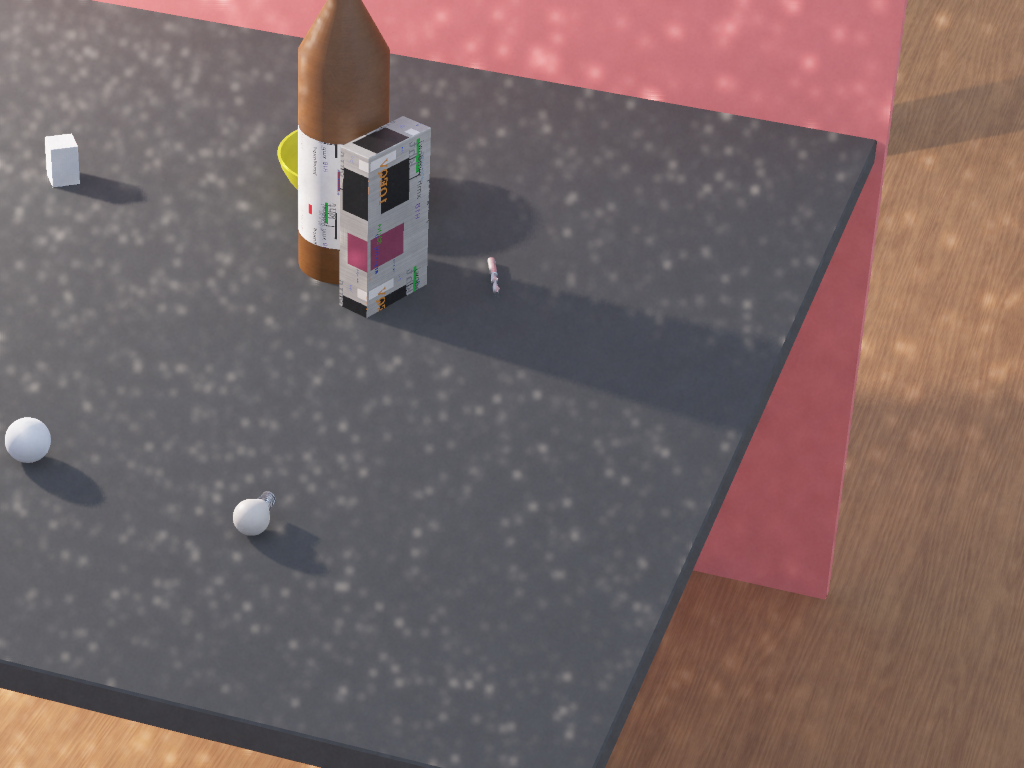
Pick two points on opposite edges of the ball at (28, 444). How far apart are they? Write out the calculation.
Actual size ≈ 3.9 cm
Edges: (28, 417), (28, 462)
Apparent size = 462 - 417 = 45 px
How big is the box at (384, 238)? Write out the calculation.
Actual size ≈ 18.2 cm
Edges: (384, 307), (385, 125)
Apparent size = √((385 - 384)² + (307 - 125)²) = 182 px
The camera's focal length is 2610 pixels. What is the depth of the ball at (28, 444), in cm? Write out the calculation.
Distance = focal length · actual size / apparent size = 2610 · 3.9 / 45 = 226.2 cm
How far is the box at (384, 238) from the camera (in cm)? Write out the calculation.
Distance = focal length · actual size / apparent size = 2610 · 18.2 / 182 = 261.0 cm
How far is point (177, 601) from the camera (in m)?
2.141
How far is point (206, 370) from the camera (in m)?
2.439
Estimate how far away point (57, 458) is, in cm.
230.7
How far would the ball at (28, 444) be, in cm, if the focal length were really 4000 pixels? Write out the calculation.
Distance = focal length · actual size / apparent size = 4000 · 3.9 / 45 = 346.7 cm
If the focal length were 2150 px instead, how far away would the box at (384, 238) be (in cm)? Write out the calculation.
Distance = focal length · actual size / apparent size = 2150 · 18.2 / 182 = 215.0 cm
